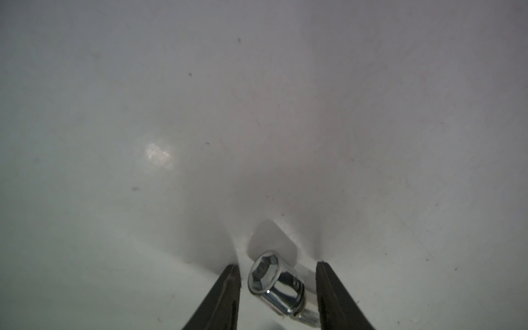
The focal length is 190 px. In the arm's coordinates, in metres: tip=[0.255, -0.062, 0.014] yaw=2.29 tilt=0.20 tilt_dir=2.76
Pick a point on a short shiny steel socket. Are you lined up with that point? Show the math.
Short shiny steel socket: pixel (275, 283)
Where the gripper would land: (270, 269)
Offset right in the picture ≈ 0.000 m
Offset up in the picture ≈ 0.004 m
Picture right, in the arm's axes = (cos(yaw), sin(yaw)) = (cos(2.29), sin(2.29)) = (-0.659, 0.752)
Picture up, in the arm's axes = (-sin(yaw), cos(yaw)) = (-0.752, -0.659)
Move = offset right × picture right + offset up × picture up = 0.000 × (-0.659, 0.752) + 0.004 × (-0.752, -0.659) = (-0.003, -0.003) m
Target = tip + move = (0.255, -0.062) + (-0.003, -0.003) = (0.252, -0.065) m
Distance to move = √((-0.003)² + (-0.003)²) = 0.004 m
Lined up (within 0.02 m)? 0.004 < 0.02, so yes
